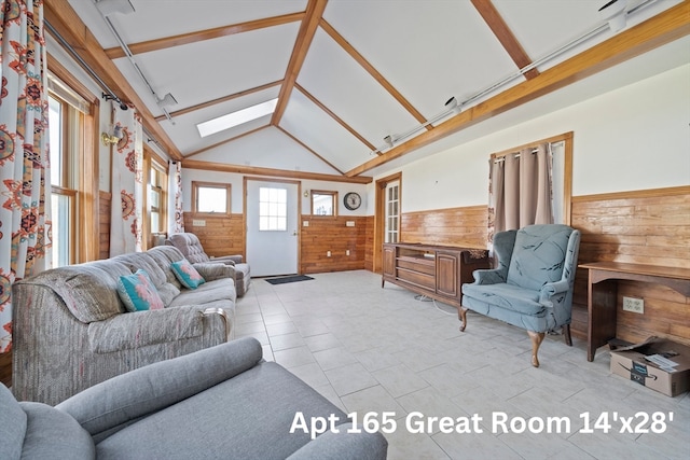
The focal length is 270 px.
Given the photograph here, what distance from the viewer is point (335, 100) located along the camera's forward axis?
3.97m

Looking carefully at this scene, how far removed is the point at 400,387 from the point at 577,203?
2.48 meters

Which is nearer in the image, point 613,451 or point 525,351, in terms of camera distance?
point 613,451

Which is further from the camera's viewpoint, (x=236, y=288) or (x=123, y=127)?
(x=236, y=288)

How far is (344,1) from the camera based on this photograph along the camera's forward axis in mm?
2443

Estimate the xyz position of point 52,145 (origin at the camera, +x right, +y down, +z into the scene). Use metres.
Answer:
(-2.14, -0.61, 1.95)

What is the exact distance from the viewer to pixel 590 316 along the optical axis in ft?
6.89

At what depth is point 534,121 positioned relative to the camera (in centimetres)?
300

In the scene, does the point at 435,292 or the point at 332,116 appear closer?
the point at 435,292

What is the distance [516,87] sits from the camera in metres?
2.51

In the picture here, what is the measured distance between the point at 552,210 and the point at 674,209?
0.83 m

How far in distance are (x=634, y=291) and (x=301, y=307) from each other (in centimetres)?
325

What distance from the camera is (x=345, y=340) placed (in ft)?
7.97

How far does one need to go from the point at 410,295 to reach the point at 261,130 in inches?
168

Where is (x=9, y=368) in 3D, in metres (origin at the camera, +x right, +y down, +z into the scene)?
(-1.79, 0.74, 1.42)

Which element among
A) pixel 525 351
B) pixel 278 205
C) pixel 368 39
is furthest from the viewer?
pixel 278 205

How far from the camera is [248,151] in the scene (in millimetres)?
5344

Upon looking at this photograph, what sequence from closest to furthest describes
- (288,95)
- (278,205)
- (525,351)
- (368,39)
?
(525,351)
(368,39)
(288,95)
(278,205)

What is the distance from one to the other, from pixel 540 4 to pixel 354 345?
2942mm

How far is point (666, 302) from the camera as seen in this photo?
2084 mm

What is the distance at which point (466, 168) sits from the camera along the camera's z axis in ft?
12.6

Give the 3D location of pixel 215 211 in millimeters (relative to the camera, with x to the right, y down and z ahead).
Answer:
(-2561, -361, 5266)

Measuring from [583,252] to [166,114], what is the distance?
4602 mm
